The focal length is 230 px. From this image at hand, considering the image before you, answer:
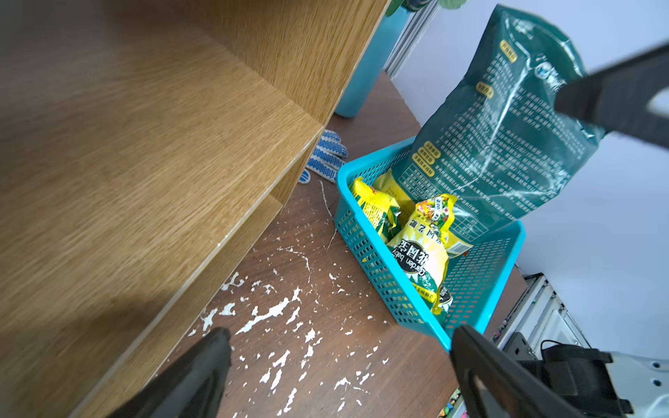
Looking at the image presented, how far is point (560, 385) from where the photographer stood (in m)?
0.31

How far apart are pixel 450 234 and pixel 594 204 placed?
41.6cm

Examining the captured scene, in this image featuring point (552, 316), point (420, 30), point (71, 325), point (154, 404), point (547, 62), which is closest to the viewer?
point (154, 404)

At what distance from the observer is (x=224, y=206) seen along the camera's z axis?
0.498 ft

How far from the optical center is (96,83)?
0.494 feet

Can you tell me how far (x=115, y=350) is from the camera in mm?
102

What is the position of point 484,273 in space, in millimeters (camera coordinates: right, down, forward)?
(243, 104, 385)

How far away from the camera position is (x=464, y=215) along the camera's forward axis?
34.9cm

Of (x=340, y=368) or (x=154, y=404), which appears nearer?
(x=154, y=404)

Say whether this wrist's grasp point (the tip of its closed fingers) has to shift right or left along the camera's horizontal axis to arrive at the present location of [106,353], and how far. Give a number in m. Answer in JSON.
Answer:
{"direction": "left", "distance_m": 0.099}

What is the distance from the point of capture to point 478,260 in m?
0.43

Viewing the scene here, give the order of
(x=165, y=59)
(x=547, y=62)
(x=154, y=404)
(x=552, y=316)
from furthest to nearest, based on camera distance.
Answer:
(x=552, y=316) → (x=547, y=62) → (x=165, y=59) → (x=154, y=404)

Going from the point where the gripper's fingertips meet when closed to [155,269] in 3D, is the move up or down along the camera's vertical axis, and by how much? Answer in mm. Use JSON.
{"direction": "up", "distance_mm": 20}

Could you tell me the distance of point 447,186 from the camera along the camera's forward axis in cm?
33.9

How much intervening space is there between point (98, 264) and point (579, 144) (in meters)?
0.47

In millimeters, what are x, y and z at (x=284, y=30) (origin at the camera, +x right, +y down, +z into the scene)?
(-42, -132, 189)

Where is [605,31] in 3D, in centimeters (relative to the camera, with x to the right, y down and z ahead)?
(51.3, -31.3, 44.6)

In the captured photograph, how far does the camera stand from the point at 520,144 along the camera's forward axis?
12.15 inches

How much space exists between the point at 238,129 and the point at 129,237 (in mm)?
100

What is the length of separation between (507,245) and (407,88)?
542 mm

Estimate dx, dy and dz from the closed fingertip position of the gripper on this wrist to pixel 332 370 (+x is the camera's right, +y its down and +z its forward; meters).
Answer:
(-0.005, 0.142, 0.199)

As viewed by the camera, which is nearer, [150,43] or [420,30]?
[150,43]

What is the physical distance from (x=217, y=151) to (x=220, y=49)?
0.11m

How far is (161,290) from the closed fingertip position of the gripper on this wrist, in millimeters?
92

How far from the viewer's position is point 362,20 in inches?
6.51

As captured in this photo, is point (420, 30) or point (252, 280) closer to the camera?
point (252, 280)

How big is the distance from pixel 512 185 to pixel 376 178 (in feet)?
0.63
